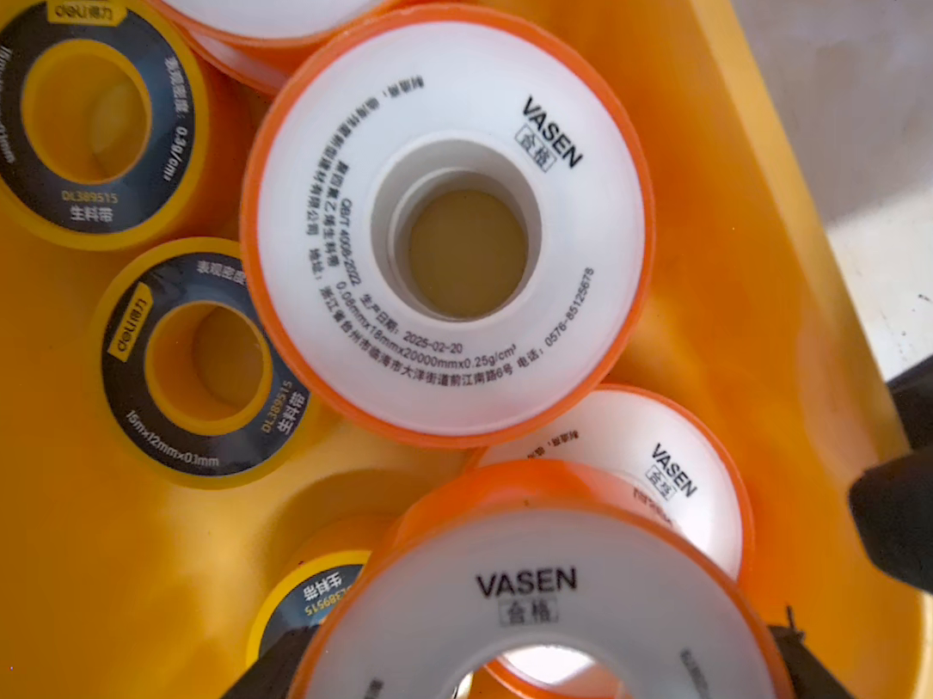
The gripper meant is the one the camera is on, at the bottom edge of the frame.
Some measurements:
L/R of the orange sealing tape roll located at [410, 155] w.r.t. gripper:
Left
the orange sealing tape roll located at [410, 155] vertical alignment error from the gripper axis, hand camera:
Up: 7 cm
